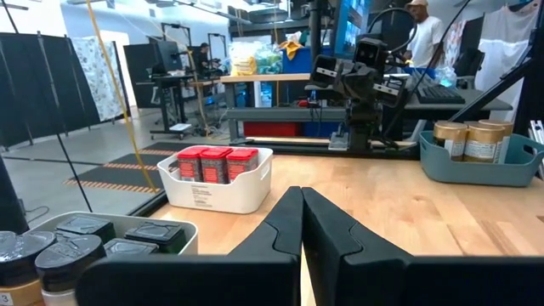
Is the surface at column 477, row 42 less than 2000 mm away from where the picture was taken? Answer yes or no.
no

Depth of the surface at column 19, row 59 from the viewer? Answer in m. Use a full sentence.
Seen from the camera, the surface at column 19, row 59 lies at a depth of 4.297 m.

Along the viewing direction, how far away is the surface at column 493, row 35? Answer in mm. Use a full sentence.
The z-distance from the camera to the surface at column 493, row 35 is 4700 mm.

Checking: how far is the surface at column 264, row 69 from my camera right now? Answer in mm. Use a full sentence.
The z-distance from the camera to the surface at column 264, row 69 is 2657 mm.

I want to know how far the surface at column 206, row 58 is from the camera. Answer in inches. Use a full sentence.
The camera sees the surface at column 206, row 58 at a depth of 187.2 in.

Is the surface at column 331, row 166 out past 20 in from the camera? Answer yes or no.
yes

